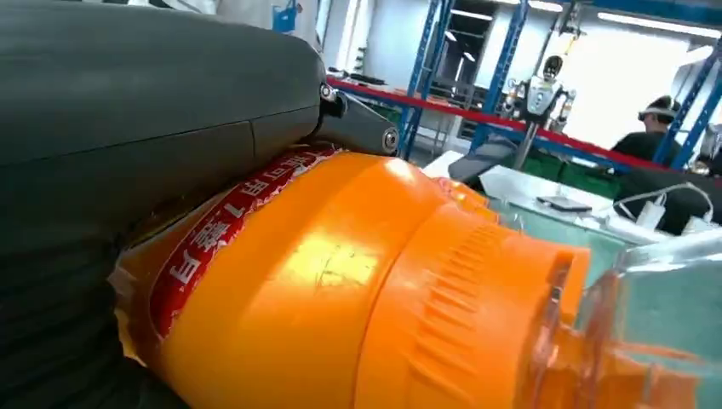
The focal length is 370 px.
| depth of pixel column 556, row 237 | 65.3 cm. |
